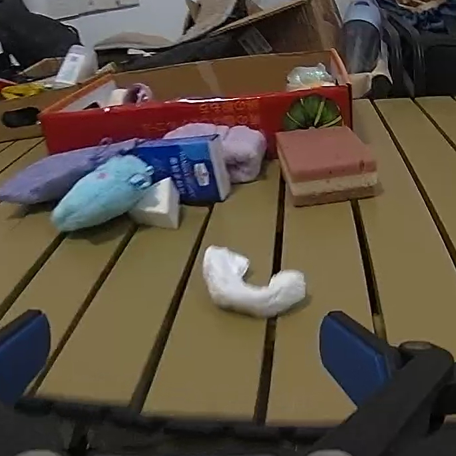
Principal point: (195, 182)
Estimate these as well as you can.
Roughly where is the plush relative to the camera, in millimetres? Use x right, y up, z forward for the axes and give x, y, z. (-67, 4, 373)
